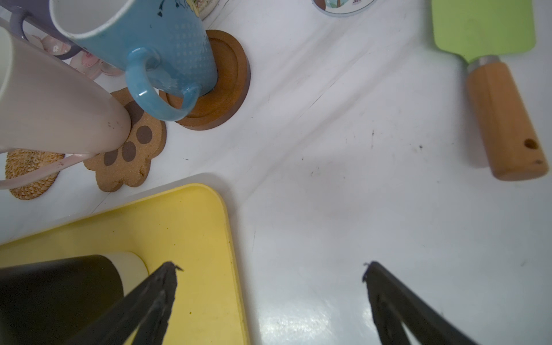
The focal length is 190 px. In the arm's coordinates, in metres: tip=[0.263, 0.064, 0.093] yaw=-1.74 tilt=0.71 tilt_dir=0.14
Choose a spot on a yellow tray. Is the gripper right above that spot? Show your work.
Yellow tray: pixel (173, 225)
Where the gripper would land: (289, 242)
Gap right in the image ≈ -0.120 m
Gap up in the image ≈ 0.011 m
Image right, in the arm's axes = (cos(yaw), sin(yaw)) = (cos(-1.74), sin(-1.74)) = (-0.168, -0.986)
Image up, in the arm's axes = (-sin(yaw), cos(yaw)) = (0.986, -0.168)
Move = gap right × image right + gap up × image up = -0.120 × (-0.168, -0.986) + 0.011 × (0.986, -0.168) = (0.031, 0.116) m
Goal = tip + move = (0.263, 0.064) + (0.031, 0.116) = (0.294, 0.180) m
Length of the move = √(0.031² + 0.116²) = 0.120 m
Lined up (within 0.02 m)? 0.120 ≥ 0.02, so no
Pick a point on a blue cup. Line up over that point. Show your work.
Blue cup: pixel (148, 36)
Where the gripper would land: (289, 242)
Gap right in the image ≈ -0.074 m
Gap up in the image ≈ 0.128 m
Image right, in the arm's axes = (cos(yaw), sin(yaw)) = (cos(-1.74), sin(-1.74)) = (-0.168, -0.986)
Image up, in the arm's axes = (-sin(yaw), cos(yaw)) = (0.986, -0.168)
Move = gap right × image right + gap up × image up = -0.074 × (-0.168, -0.986) + 0.128 × (0.986, -0.168) = (0.139, 0.051) m
Goal = tip + move = (0.263, 0.064) + (0.139, 0.051) = (0.402, 0.115) m
Length of the move = √(0.139² + 0.051²) = 0.148 m
Lined up before moving (within 0.02 m)? 0.148 ≥ 0.02, so no
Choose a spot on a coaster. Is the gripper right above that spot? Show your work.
Coaster: pixel (217, 104)
Where the gripper would land: (289, 242)
Gap right in the image ≈ -0.072 m
Gap up in the image ≈ 0.129 m
Image right, in the arm's axes = (cos(yaw), sin(yaw)) = (cos(-1.74), sin(-1.74)) = (-0.168, -0.986)
Image up, in the arm's axes = (-sin(yaw), cos(yaw)) = (0.986, -0.168)
Move = gap right × image right + gap up × image up = -0.072 × (-0.168, -0.986) + 0.129 × (0.986, -0.168) = (0.139, 0.049) m
Goal = tip + move = (0.263, 0.064) + (0.139, 0.049) = (0.402, 0.113) m
Length of the move = √(0.139² + 0.049²) = 0.147 m
Lined up (within 0.02 m)? 0.147 ≥ 0.02, so no
